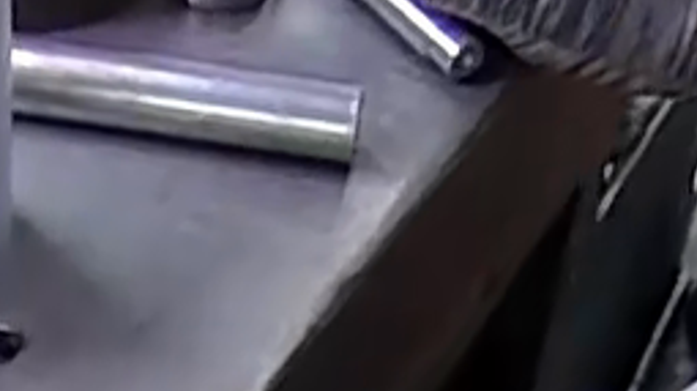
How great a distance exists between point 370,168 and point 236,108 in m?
0.043

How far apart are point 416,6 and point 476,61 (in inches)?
1.01

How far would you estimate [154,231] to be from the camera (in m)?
0.416

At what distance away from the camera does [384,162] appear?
452mm

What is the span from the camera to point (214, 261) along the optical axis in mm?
412

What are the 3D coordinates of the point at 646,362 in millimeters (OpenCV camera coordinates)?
(191, 106, 998)

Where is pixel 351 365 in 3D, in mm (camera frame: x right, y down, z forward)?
(1, 48, 441)

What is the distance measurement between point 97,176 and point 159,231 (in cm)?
3.0

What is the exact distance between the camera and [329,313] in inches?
15.93

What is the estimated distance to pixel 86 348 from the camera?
0.382 m

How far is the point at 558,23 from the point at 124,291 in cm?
16.4

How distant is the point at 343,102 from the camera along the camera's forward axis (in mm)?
438

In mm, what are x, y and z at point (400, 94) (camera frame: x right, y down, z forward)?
(16, -31, 477)

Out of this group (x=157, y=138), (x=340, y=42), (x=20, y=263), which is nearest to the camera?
(x=20, y=263)

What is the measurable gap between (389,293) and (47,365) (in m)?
0.114

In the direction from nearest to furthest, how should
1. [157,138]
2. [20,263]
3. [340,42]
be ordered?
[20,263] < [157,138] < [340,42]

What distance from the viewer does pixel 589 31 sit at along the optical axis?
0.474 meters

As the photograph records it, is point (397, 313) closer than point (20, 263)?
No

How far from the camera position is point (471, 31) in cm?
47.4

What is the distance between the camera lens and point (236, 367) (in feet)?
1.249

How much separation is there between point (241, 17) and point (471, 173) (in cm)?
9.3
